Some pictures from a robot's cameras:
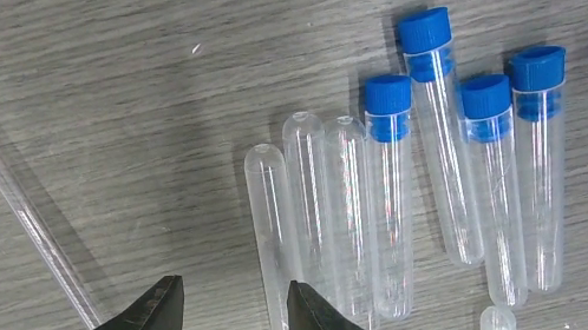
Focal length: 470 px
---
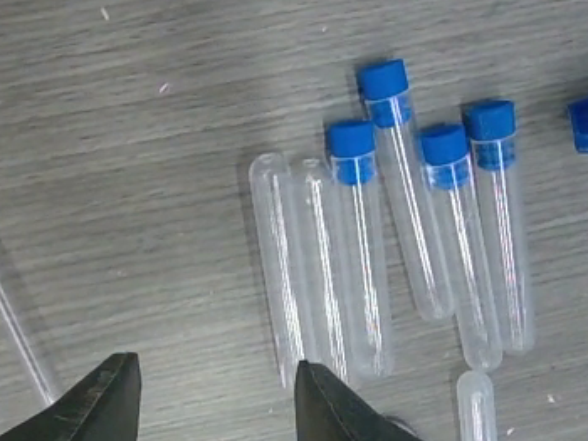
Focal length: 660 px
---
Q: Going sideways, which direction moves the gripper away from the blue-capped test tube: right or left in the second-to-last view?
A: left
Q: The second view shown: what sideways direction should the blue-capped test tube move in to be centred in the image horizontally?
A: left
